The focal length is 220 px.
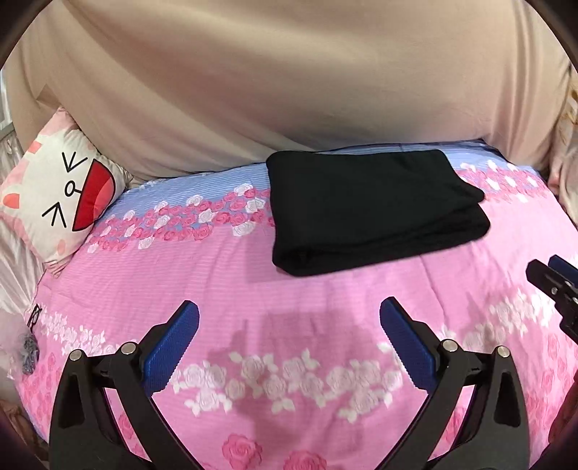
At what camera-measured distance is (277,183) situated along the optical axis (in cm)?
29.4

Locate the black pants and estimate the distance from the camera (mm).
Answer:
(372, 213), 237 mm

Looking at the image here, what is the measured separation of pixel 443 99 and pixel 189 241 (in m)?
0.493

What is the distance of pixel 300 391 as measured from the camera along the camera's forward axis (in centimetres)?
15.9

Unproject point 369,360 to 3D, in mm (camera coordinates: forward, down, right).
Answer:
(168, 112, 74)

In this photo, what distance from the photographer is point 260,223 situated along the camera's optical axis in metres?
0.325

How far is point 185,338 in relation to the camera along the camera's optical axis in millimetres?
91

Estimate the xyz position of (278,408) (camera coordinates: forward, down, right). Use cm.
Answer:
(15.0, 14.9, -0.8)

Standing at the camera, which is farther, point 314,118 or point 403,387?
point 314,118

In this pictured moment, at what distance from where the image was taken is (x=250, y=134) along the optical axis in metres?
0.381

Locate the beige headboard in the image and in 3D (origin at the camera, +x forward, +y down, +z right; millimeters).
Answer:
(289,90), at (277, -211, 3)

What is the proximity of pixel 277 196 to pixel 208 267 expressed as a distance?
0.130 meters

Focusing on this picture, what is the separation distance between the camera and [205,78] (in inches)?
10.18

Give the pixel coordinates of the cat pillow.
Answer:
(61,195)

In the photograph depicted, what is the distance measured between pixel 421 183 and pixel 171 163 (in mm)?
492

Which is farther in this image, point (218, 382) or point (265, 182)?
point (265, 182)

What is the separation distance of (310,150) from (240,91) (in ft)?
0.620

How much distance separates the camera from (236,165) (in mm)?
456

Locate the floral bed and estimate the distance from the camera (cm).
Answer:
(217, 282), 25.7 cm

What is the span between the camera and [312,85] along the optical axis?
26.6cm

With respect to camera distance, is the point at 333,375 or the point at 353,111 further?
the point at 353,111
